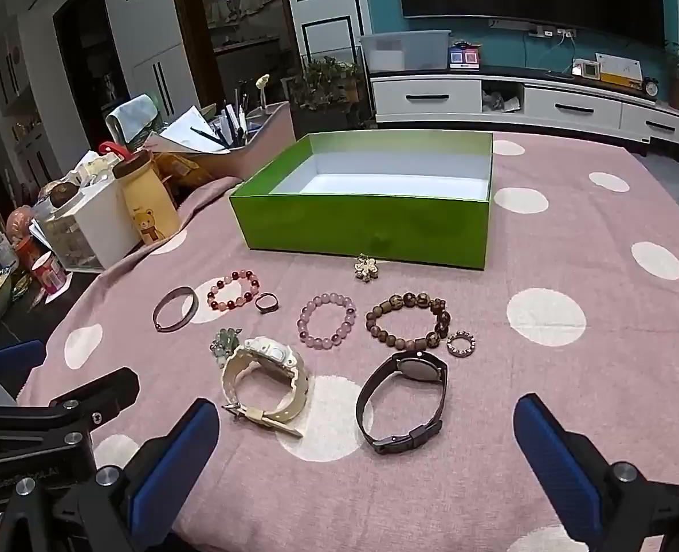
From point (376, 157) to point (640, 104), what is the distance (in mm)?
1946

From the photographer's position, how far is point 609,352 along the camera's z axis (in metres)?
0.21

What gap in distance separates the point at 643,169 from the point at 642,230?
24.8 cm

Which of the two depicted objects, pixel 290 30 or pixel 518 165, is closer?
pixel 518 165

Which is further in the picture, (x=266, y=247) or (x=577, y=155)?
(x=577, y=155)

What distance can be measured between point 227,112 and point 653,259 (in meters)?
0.70

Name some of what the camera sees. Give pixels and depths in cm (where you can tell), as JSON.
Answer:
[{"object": "small sparkly ring", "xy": [461, 343]}, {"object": "open green box", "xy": [368, 230], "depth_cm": 33.7}, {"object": "white watch", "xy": [265, 385], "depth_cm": 26.4}, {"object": "black watch", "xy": [403, 402], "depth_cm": 23.0}]

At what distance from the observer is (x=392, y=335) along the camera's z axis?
10.96 inches

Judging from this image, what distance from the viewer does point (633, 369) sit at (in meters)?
0.20

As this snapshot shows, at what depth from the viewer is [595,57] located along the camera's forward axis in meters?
1.40

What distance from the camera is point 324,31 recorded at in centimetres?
185.4

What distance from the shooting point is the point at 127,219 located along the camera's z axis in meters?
0.50

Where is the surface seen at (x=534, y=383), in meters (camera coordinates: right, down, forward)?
(0.138, 0.076, 0.215)

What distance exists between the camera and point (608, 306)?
0.814 ft

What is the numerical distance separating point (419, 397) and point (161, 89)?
316.3 centimetres

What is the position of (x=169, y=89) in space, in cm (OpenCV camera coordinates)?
(-143.6, -156.0, 239.3)

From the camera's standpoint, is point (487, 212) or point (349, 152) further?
point (349, 152)

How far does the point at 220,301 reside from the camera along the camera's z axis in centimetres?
35.6
